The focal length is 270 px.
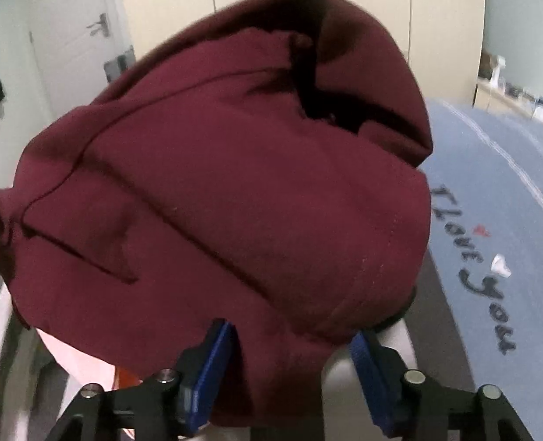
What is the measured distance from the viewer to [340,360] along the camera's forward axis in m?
0.123

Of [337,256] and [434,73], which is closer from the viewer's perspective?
[337,256]

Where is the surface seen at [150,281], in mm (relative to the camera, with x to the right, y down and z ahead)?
(-57, 27, 116)

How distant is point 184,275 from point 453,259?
170mm

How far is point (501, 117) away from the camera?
1.279 feet

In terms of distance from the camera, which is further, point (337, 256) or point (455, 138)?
point (455, 138)

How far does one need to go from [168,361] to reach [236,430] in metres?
0.048

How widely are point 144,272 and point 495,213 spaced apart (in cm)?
27.5

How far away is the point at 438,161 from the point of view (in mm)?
254

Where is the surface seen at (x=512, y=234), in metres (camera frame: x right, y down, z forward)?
(0.205, 0.004, 0.165)

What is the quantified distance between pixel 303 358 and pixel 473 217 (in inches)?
7.38

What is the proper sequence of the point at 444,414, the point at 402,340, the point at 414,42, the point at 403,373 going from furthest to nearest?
1. the point at 414,42
2. the point at 402,340
3. the point at 403,373
4. the point at 444,414

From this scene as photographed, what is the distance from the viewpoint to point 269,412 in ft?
0.340

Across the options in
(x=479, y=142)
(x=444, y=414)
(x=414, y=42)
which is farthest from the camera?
(x=414, y=42)

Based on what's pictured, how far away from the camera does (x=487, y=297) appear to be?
13.0cm

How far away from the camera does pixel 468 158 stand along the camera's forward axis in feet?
0.843

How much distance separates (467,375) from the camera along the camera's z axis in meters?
0.099

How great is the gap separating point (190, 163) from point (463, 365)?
0.544 ft

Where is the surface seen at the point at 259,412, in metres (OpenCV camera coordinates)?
(-0.007, 0.088, 0.103)

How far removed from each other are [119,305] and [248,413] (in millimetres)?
80

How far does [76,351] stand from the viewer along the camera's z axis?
136 mm

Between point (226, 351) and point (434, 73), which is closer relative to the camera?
point (226, 351)

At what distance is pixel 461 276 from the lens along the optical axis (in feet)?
0.476
